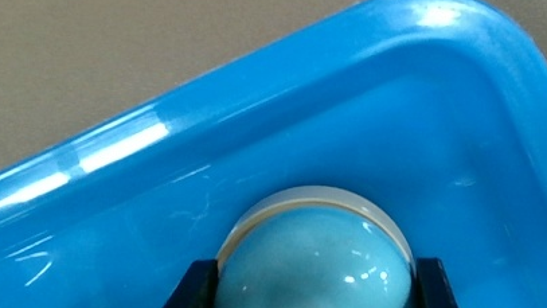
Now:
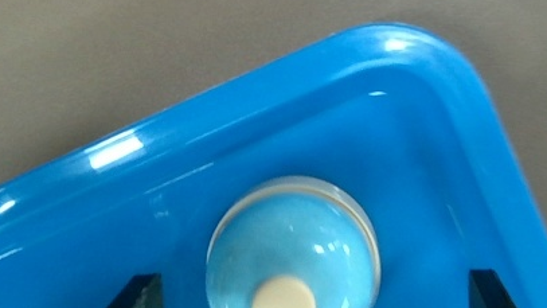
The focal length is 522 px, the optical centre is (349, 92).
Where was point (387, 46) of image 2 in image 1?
[425, 17]
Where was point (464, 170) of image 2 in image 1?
[522, 170]
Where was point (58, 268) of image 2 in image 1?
[42, 283]
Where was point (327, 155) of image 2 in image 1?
[352, 152]
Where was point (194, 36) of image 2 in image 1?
[193, 12]
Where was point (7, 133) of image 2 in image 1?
out of view
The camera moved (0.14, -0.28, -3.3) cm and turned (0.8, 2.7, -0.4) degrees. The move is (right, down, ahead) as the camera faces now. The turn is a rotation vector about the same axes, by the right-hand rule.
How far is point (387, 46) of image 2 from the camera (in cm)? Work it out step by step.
Match in image 1: (425, 17)
Lens distortion: small
With the camera's turn undone = (425, 17) rotated by (-0.8, -2.7, 0.4) degrees = (400, 25)
Shift in y = 25 − 46 = -21 px
Pixels from centre = 25 − 92 = -67 px
Depth = (focal length × move down − pixels from centre × move ahead) / shift = (522 × (-0.28) − (-67) × (-3.3)) / (-21) = (-146.16 − 221.1) / (-21) = -367.26 / (-21) = 17.5 cm
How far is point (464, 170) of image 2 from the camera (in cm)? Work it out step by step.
Match in image 1: (522, 170)
Lens distortion: small
With the camera's turn undone = (522, 170) rotated by (-0.8, -2.7, 0.4) degrees = (495, 177)
Shift in x = 495 − 464 = 31 px
Pixels from centre = 495 − 349 = 146 px
Depth = (focal length × move right − pixels from centre × move ahead) / shift = (522 × 0.14 − 146 × (-3.3)) / 31 = (73.08 − (-481.8)) / 31 = 554.88 / 31 = 17.9 cm
